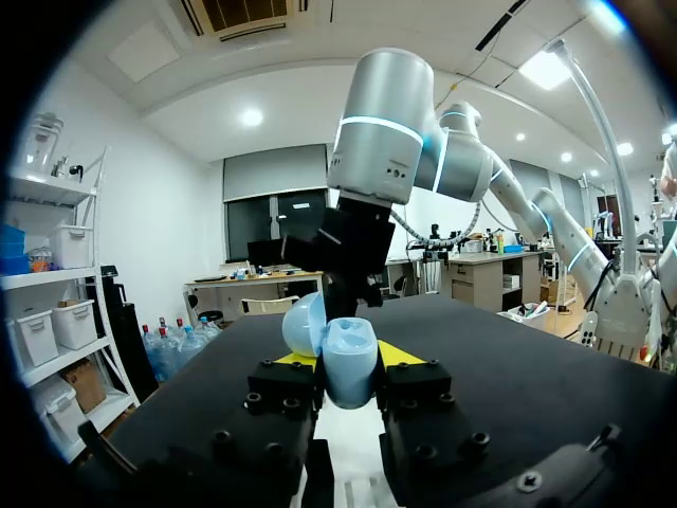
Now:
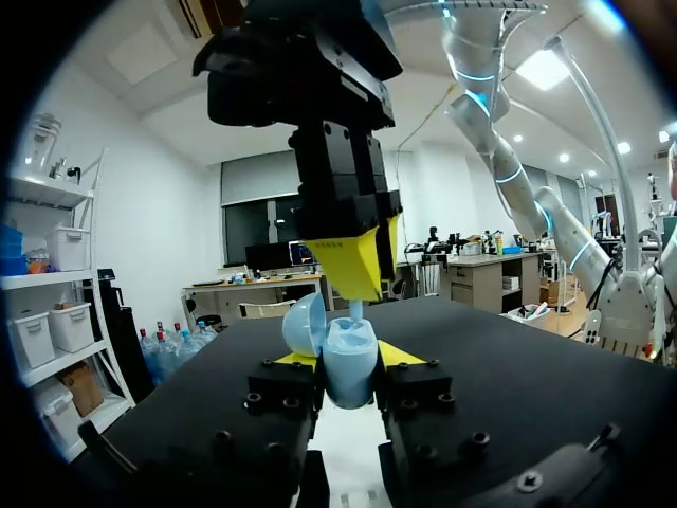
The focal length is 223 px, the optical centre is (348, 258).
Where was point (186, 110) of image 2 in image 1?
[189, 107]
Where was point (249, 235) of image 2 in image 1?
[251, 231]
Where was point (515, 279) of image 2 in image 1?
[516, 278]
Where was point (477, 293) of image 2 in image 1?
[477, 291]
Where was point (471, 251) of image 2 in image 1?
[472, 249]
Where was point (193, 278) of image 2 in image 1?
[195, 274]
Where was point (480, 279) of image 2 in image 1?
[481, 277]
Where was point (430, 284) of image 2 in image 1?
[430, 281]
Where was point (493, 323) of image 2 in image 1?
[492, 322]
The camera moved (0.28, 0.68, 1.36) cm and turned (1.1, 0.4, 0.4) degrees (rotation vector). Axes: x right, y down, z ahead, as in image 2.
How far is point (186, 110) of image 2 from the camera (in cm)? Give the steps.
In image 1: (189, 107)
Lens distortion: too large to triangulate
Depth by eye ≈ 135.2 cm
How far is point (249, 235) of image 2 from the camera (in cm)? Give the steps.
In image 1: (251, 231)
Lens distortion: too large to triangulate
Depth by eye ≈ 298.0 cm
